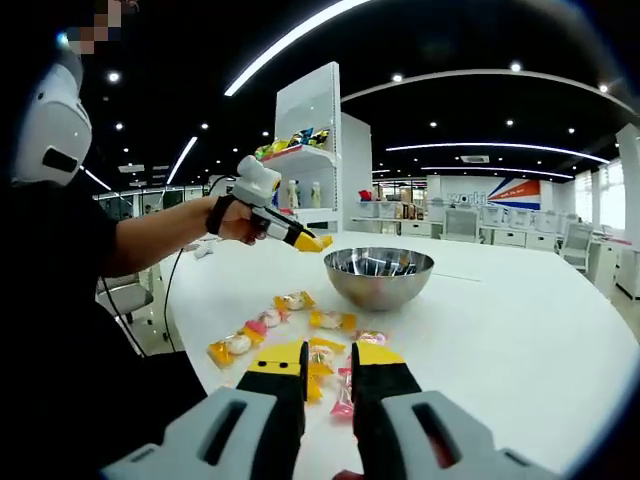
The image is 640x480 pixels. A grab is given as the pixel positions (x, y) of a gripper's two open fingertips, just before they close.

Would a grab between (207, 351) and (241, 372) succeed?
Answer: No

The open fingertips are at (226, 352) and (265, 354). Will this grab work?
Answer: No

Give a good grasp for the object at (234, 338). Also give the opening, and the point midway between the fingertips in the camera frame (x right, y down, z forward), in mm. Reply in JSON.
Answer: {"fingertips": [[207, 353], [267, 340]], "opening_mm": 90, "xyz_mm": [-125, 144, 241]}

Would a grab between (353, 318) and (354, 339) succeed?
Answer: No

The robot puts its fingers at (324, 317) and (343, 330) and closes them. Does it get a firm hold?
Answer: No

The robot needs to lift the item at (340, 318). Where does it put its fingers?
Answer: [[305, 323], [359, 320]]

